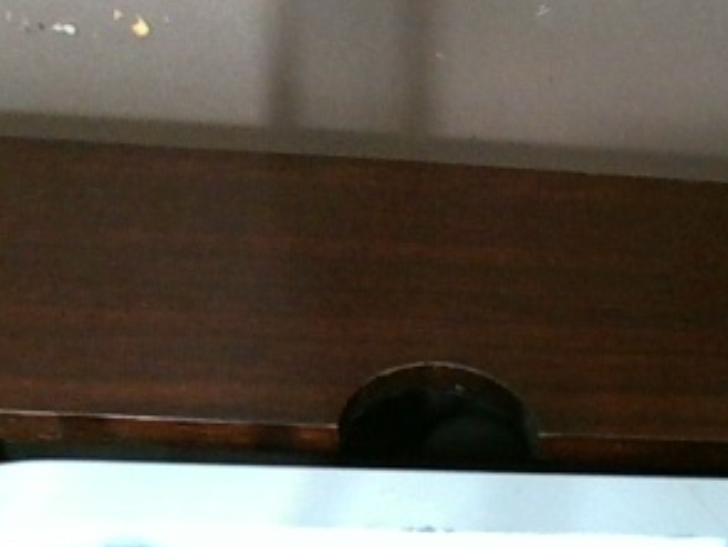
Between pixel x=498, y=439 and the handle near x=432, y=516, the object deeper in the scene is pixel x=498, y=439.
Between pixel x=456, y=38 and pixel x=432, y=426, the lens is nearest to pixel x=432, y=426.
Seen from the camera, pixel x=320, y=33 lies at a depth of 0.26 m.
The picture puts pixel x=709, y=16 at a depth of 0.25 m.
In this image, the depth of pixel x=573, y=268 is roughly 0.23 m.
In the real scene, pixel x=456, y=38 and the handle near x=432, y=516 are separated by 0.15 m, point to point.
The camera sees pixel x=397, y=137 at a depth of 0.28 m.
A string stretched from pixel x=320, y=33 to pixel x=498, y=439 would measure 0.12 m.
